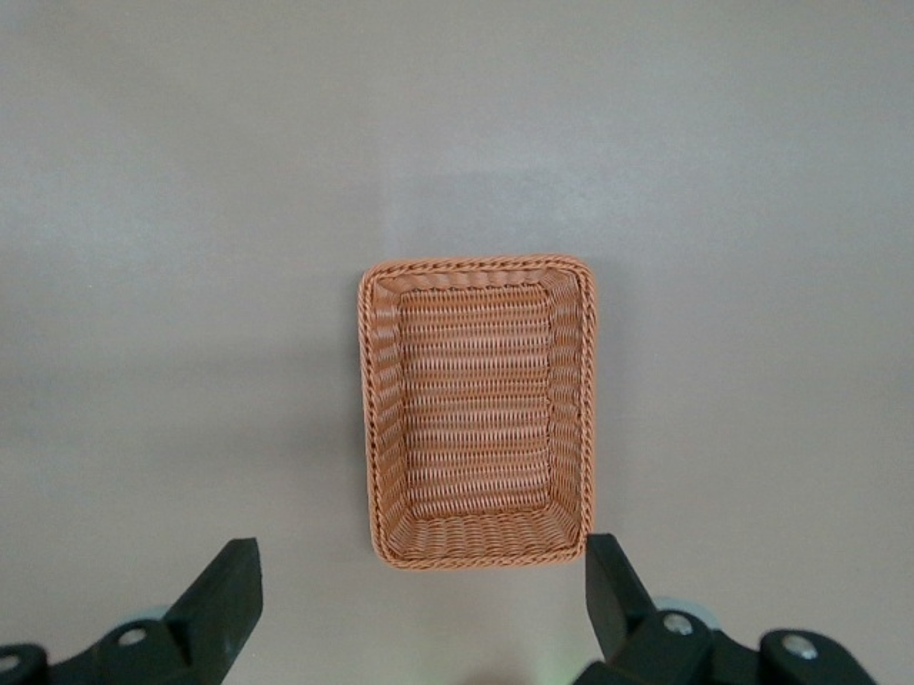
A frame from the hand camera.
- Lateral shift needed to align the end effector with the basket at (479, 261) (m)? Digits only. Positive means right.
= 0.034
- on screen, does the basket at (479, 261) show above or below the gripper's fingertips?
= above
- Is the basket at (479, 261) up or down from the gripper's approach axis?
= up
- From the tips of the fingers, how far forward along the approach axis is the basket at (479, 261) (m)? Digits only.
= 0.415
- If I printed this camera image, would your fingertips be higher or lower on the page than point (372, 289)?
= lower
